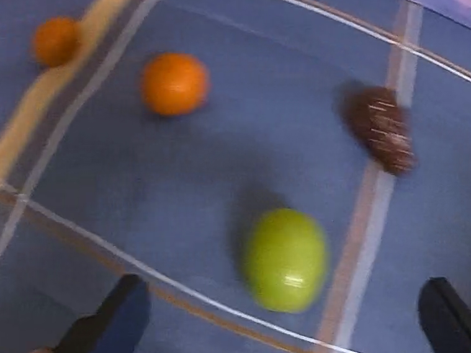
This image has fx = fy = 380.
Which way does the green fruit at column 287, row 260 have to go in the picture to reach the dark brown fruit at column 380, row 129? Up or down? up
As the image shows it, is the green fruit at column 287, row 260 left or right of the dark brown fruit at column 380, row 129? left
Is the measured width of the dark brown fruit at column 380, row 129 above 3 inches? no
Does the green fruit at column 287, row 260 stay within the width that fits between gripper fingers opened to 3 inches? yes
